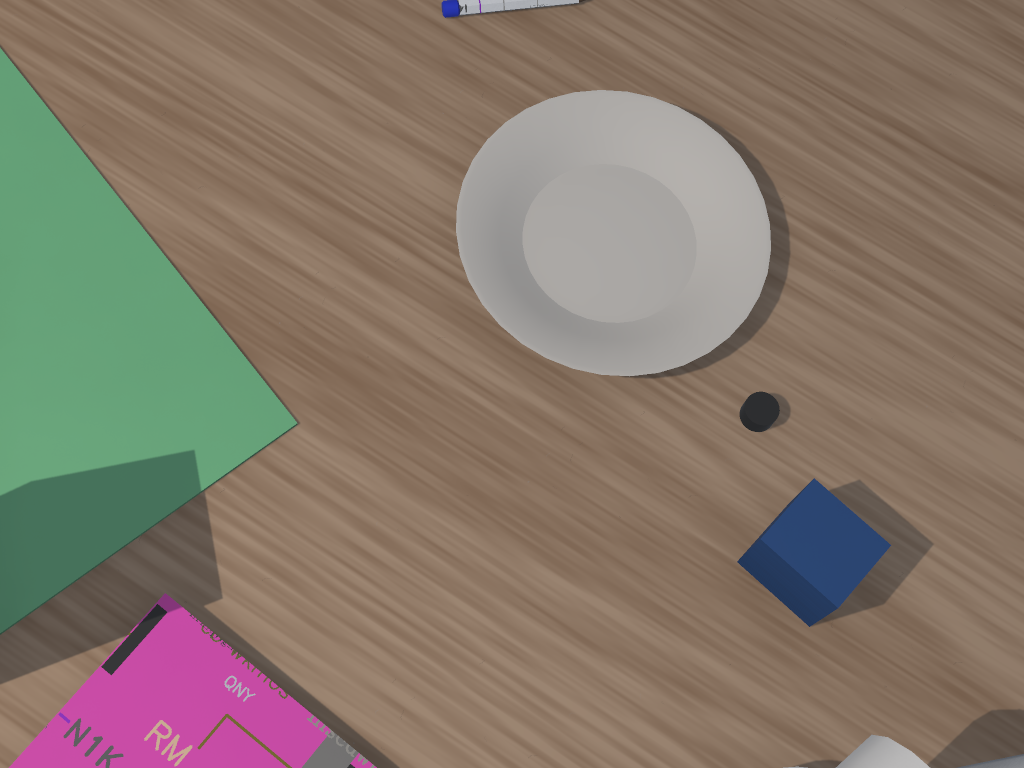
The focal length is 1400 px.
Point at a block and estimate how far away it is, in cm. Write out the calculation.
Pixel: (814, 553)
Endpoints: (775, 519), (853, 588)
Size in pixels = sqrt((853 - 775)^2 + (588 - 519)^2) = 104 px
True size: about 5.0 cm
Depth = focal length * true size / size in pixels = 1400 * 5.0 / 104 = 67.3 cm
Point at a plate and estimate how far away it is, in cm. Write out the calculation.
Pixel: (613, 233)
Endpoints: (456, 233), (769, 233)
Size in pixels = 769 - 456 = 313 px
True size: about 17.2 cm
Depth = focal length * true size / size in pixels = 1400 * 17.2 / 313 = 76.9 cm
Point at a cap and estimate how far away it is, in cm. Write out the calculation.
Pixel: (759, 411)
Endpoints: (745, 426), (773, 397)
Size in pixels = sqrt((773 - 745)^2 + (426 - 397)^2) = 40 px
True size: about 2.2 cm
Depth = focal length * true size / size in pixels = 1400 * 2.2 / 40 = 77.0 cm
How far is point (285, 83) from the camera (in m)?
0.800
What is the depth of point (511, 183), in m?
0.777
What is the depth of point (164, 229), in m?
0.762
